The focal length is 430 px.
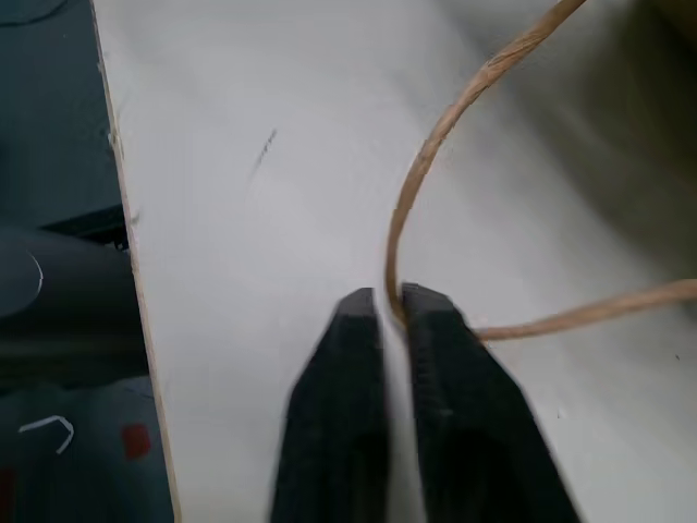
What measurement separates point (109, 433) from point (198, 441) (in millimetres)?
883

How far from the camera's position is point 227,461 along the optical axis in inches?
3.64

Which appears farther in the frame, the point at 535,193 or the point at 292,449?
the point at 535,193

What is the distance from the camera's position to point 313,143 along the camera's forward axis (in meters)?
0.13

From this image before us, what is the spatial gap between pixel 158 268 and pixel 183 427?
4.0cm

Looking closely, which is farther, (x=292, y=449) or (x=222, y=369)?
(x=222, y=369)

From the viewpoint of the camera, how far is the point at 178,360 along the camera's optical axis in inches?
3.99

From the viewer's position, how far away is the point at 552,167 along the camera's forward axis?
4.71 inches

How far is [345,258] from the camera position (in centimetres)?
11.0

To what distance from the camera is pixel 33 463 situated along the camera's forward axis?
795mm

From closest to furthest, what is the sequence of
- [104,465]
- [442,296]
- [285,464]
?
[285,464]
[442,296]
[104,465]

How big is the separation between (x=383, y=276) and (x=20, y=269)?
0.747 feet

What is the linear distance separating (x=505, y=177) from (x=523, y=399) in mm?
71

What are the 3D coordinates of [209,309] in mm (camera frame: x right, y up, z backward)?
(-33, -12, -106)

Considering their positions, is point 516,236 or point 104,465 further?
point 104,465

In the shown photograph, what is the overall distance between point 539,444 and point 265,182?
0.09 meters

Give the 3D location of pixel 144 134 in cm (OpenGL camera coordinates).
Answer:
(-6.0, 3.8, -12.7)

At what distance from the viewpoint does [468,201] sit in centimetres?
11.5

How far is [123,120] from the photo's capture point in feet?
0.42

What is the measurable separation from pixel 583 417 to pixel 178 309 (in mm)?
97

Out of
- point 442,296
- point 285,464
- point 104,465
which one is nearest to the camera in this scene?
point 285,464

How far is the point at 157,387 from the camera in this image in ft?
0.32

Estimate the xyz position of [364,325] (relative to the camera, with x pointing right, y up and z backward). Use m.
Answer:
(0.003, -0.012, -0.078)
